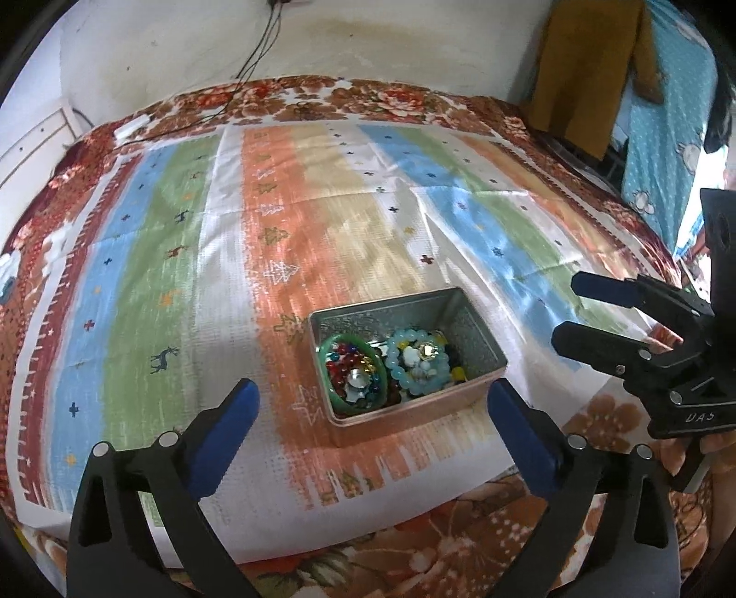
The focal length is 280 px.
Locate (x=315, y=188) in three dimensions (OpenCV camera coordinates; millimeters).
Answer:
(-94, -190, 435)

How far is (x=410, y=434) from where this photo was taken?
0.716 ft

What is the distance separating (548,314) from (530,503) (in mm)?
248

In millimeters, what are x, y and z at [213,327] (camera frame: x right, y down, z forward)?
(-158, 23, 249)

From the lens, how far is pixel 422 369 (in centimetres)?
25.8

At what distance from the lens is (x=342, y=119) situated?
2.302 feet

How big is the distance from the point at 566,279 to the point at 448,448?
0.361 metres

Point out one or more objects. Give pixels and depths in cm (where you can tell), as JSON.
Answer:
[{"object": "green bangle", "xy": [331, 345]}, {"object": "pale blue bead bracelet", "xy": [395, 368]}, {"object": "open metal tin", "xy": [478, 331], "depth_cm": 22.7}, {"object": "floral bedspread", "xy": [483, 542]}, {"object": "striped cloth", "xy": [321, 221], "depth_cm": 38.4}]

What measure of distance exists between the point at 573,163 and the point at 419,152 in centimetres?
79.7

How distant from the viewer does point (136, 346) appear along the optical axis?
21.4cm

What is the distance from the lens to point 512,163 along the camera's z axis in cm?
74.5

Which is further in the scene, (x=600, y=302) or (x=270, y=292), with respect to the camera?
(x=600, y=302)

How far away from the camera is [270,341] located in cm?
25.5

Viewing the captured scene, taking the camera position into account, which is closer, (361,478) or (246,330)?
(361,478)

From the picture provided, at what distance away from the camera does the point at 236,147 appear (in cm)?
51.0

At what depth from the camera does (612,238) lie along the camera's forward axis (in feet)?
1.858

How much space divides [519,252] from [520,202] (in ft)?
0.694

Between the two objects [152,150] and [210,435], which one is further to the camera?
[152,150]
